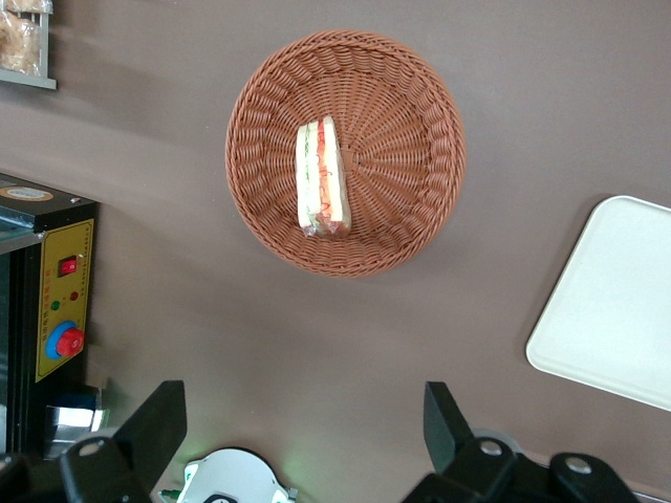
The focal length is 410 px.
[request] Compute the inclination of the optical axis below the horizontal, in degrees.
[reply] 73
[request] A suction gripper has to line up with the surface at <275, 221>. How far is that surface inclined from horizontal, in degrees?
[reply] 55
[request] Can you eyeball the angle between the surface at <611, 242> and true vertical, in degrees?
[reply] 89
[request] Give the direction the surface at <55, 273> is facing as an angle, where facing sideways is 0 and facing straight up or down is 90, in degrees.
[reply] 2
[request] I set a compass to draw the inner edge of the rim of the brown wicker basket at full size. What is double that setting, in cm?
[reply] 27.6
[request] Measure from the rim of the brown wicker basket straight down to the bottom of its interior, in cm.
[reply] 4.6
